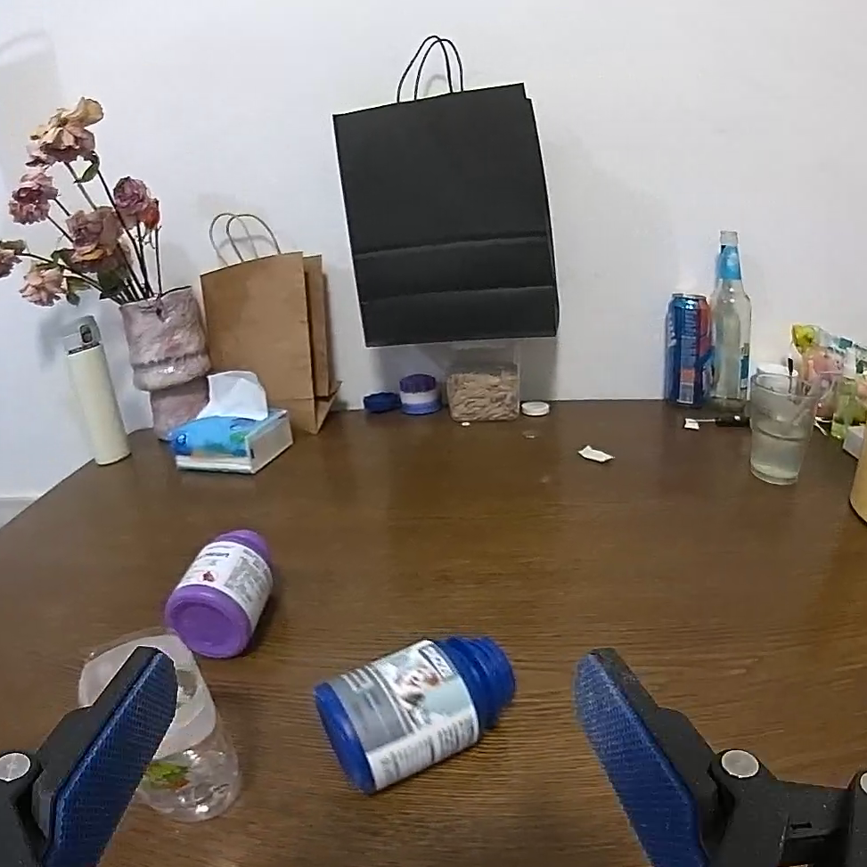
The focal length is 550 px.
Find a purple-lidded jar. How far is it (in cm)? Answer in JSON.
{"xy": [222, 592], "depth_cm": 35.1}
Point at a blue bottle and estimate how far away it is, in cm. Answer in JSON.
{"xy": [414, 713], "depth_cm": 24.6}
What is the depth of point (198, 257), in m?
0.796
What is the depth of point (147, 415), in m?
0.928
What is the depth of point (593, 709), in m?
0.100
